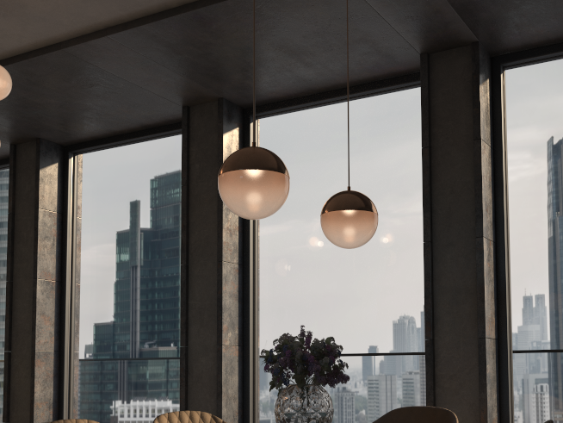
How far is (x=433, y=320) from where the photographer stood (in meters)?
4.57

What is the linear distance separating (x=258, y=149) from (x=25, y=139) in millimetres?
4749

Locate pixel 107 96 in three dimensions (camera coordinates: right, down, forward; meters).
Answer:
(-1.25, -0.82, 5.73)

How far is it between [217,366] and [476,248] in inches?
79.8

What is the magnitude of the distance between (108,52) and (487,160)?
96.4 inches

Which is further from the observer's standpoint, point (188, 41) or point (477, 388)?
point (188, 41)

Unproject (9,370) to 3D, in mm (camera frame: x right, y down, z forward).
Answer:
(-2318, 1357, 6486)

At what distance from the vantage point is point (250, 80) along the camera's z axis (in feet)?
17.7

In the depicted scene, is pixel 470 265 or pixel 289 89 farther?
pixel 289 89

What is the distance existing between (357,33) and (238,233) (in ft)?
5.79

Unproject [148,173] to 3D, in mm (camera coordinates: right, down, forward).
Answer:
(-1086, -299, 6402)

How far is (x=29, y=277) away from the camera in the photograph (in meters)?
6.56

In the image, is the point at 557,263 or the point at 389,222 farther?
the point at 389,222

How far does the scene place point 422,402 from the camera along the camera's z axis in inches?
189

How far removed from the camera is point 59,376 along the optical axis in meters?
6.50

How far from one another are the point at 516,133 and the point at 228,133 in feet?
6.81

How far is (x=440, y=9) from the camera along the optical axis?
4365 mm

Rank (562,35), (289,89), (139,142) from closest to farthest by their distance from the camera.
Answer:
(562,35)
(289,89)
(139,142)

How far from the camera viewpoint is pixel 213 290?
5.51m

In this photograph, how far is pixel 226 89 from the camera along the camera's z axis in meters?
5.57

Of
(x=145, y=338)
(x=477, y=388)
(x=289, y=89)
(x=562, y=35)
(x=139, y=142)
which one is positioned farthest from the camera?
(x=139, y=142)

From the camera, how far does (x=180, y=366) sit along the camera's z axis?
5.51 meters

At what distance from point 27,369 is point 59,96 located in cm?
229
